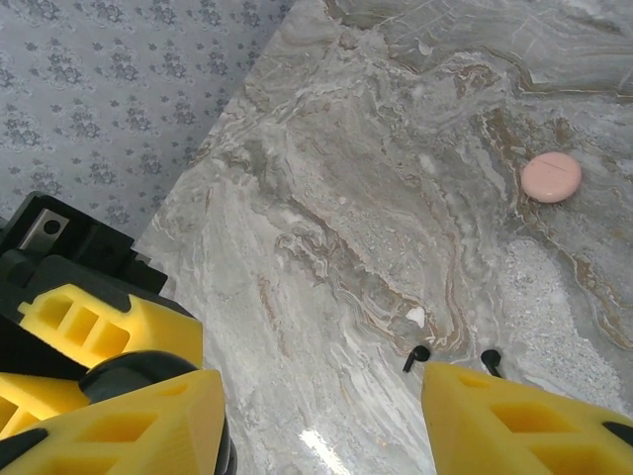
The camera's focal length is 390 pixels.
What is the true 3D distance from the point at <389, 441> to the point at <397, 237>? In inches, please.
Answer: 8.3 inches
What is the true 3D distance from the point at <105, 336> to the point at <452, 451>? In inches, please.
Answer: 4.2 inches
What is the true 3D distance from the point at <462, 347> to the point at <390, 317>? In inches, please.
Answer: 3.1 inches
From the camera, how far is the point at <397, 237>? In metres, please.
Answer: 0.439 metres
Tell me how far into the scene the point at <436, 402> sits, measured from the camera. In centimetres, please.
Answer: 8.4 centimetres
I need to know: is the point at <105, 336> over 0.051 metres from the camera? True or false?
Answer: true
